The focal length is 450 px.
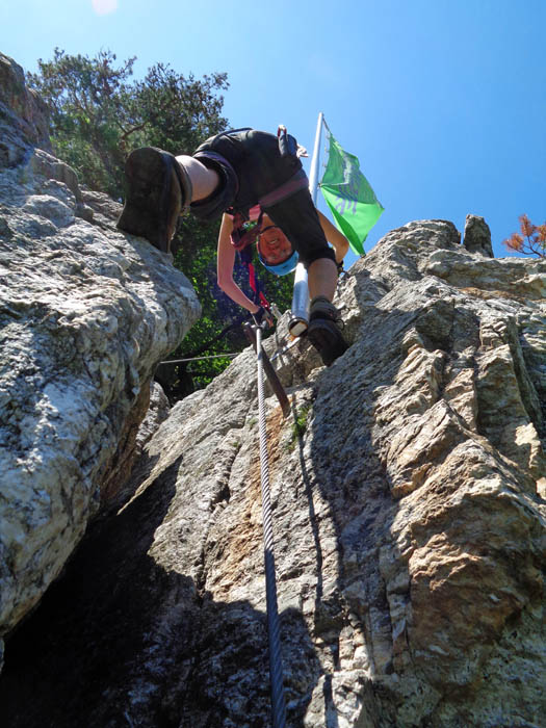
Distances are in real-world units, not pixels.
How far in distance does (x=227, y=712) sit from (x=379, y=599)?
2.06ft

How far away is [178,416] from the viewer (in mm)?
5238

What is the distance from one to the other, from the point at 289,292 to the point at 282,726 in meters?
12.3

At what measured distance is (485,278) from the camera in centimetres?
436

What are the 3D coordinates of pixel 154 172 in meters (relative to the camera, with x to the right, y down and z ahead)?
(-0.67, -1.09, 2.55)

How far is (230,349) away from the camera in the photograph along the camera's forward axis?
12180 millimetres

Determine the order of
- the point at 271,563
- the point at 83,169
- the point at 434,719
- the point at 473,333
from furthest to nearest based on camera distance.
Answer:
the point at 83,169 > the point at 473,333 > the point at 271,563 > the point at 434,719

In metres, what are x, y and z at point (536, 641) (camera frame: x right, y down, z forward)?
(0.77, 0.81, 1.31)

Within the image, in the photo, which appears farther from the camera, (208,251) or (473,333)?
(208,251)

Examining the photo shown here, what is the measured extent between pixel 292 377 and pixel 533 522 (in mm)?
2579

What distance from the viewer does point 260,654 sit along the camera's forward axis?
1.64 meters

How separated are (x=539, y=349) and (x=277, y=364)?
2.11 m

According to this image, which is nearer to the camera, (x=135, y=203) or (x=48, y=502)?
(x=48, y=502)

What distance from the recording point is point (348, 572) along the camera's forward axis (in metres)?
1.75

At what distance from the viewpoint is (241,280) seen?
41.3 ft

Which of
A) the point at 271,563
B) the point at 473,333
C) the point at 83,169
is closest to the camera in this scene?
the point at 271,563

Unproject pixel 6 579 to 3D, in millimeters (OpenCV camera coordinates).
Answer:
(-792, 642, 1342)

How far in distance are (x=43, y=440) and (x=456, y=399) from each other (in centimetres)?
181

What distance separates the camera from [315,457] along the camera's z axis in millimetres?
2508

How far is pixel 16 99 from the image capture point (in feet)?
9.83

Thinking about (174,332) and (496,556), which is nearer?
(496,556)

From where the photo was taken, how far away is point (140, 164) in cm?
256

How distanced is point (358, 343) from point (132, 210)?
177cm
